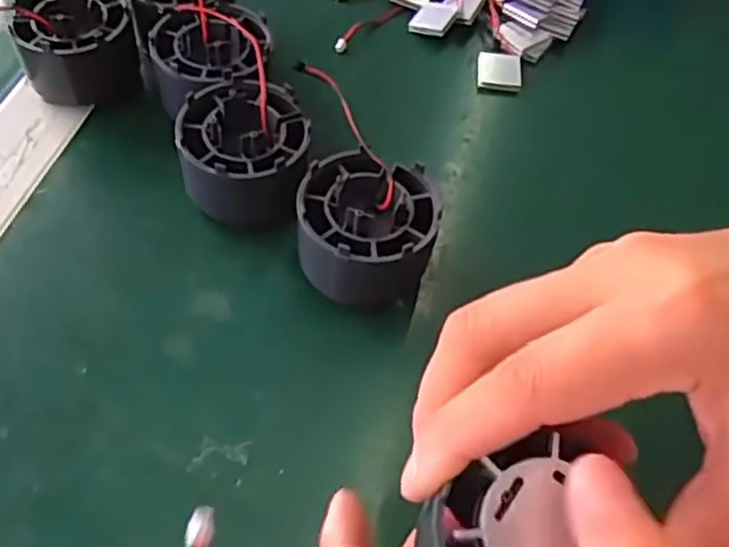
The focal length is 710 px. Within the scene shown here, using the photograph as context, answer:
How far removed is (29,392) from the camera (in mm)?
248

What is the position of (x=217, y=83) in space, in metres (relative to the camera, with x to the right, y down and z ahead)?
(-0.060, -0.077, 0.288)

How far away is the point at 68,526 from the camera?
8.81 inches

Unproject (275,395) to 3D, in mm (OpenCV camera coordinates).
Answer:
(-32, 44, 255)

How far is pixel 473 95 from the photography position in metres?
0.354

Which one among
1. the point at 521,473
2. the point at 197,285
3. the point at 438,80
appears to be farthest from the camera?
the point at 438,80

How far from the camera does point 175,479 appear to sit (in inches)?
9.28

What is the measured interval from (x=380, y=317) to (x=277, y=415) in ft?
0.178

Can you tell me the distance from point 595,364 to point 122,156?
228 mm

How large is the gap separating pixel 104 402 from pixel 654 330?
0.182 meters

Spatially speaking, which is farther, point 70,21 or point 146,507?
point 70,21

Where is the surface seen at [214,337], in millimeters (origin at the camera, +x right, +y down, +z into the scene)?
(-56, 24, 267)

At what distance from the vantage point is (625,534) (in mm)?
147

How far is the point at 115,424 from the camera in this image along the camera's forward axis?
0.244 meters

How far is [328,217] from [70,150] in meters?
0.132

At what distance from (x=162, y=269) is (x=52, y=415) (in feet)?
0.227

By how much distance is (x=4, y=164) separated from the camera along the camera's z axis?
30.2 centimetres

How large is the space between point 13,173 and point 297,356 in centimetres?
15.0

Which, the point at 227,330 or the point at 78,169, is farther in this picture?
the point at 78,169

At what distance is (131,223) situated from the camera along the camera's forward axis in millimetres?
293

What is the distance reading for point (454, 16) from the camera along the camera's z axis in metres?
0.370

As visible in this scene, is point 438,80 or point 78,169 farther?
point 438,80

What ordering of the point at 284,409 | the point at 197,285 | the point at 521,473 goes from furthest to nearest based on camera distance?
1. the point at 197,285
2. the point at 284,409
3. the point at 521,473
